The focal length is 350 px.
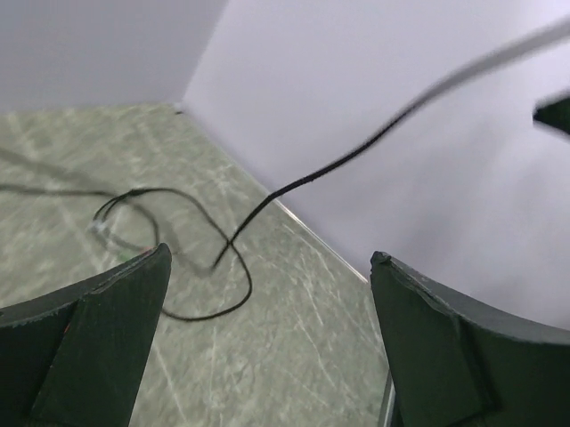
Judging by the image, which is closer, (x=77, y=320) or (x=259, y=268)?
(x=77, y=320)

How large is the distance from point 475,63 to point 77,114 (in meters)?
0.69

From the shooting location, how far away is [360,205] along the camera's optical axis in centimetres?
76.4

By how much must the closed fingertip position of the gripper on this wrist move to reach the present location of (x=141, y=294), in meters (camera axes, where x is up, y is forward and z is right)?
(-0.010, -0.030, -0.043)

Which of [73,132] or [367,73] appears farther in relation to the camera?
[367,73]

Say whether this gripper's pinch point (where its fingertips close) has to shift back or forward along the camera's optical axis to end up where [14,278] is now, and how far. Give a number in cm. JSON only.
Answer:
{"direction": "forward", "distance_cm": 21.1}

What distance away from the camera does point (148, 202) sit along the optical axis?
54.7 centimetres

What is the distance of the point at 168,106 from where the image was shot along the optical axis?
79.3 cm

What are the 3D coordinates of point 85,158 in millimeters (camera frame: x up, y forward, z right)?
(88, 534, -307)

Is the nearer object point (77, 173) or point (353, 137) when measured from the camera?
point (77, 173)

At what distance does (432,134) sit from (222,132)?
46.7 cm

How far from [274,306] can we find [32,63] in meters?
0.50

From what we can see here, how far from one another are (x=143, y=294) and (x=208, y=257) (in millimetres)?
423

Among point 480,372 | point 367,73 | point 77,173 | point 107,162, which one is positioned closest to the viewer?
point 480,372

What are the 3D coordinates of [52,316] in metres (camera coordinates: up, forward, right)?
(-0.022, 0.076, -0.051)

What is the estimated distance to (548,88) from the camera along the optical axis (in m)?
0.57

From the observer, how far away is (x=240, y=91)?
0.78m

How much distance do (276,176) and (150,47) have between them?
0.37m

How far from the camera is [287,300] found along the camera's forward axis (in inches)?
22.47

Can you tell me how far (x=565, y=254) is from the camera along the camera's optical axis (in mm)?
646

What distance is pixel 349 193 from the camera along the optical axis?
2.507 feet

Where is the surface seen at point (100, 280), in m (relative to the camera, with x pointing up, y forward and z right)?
(-0.019, 0.103, -0.055)

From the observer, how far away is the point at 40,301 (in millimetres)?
88

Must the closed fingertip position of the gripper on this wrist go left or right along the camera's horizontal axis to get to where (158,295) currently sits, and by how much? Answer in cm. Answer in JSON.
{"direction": "left", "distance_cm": 4.3}

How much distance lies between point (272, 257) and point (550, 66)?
55.7cm

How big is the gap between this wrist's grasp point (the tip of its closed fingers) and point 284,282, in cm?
45.8

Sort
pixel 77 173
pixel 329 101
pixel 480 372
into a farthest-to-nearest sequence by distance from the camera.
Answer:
pixel 329 101 > pixel 77 173 > pixel 480 372
